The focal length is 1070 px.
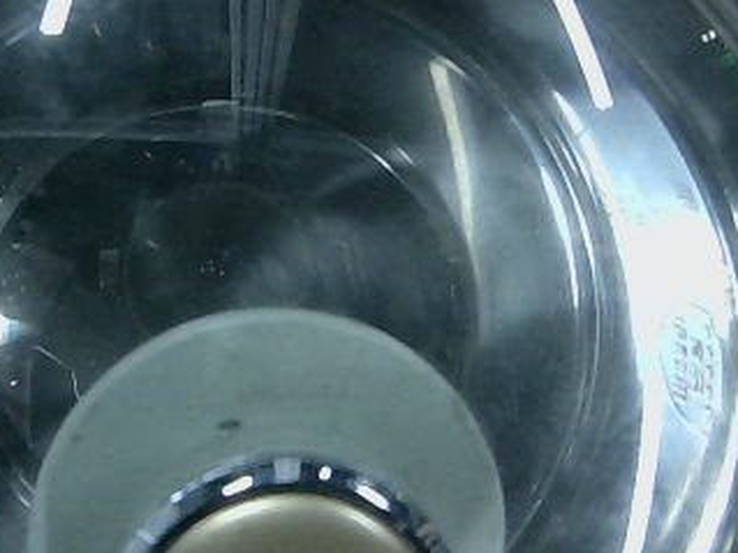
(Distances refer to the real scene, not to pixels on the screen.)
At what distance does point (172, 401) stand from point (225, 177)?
12.8 centimetres

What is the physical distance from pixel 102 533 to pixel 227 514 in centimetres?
2.5

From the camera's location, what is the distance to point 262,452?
0.144m

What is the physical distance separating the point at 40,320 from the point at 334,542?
0.526 feet

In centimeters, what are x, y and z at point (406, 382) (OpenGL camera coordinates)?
(0.5, -1.5, -15.9)

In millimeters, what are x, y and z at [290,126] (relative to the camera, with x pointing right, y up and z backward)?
(-20, 38, -268)

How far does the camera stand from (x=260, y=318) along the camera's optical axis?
0.157 m

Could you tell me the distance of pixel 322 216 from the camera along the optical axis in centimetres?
27.9

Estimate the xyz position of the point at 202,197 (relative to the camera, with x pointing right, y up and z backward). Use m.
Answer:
(-0.043, 0.020, -0.274)

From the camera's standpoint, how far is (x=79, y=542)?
150mm

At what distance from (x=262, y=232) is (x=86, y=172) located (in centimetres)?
4.8

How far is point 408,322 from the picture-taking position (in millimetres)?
287

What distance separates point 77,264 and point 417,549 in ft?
0.523

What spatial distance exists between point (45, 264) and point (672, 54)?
0.158 metres

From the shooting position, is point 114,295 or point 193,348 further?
point 114,295

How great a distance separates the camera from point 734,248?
0.216m

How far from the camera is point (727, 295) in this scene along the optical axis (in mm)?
221

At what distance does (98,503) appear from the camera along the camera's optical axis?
0.492ft

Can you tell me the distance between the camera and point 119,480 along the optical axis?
150 mm
